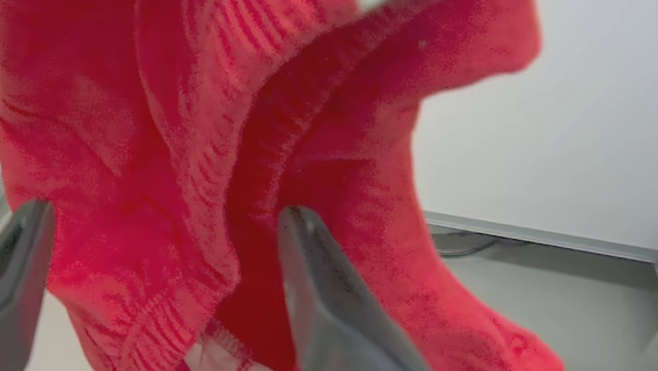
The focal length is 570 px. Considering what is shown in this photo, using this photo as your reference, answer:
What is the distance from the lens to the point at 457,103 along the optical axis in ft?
2.286

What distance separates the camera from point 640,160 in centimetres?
69.8

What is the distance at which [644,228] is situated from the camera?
2.448ft

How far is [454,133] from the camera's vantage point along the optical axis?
28.48 inches

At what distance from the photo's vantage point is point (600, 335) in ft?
2.474

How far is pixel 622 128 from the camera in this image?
26.78 inches

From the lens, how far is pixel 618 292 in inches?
31.93

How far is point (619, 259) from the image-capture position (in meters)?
0.859
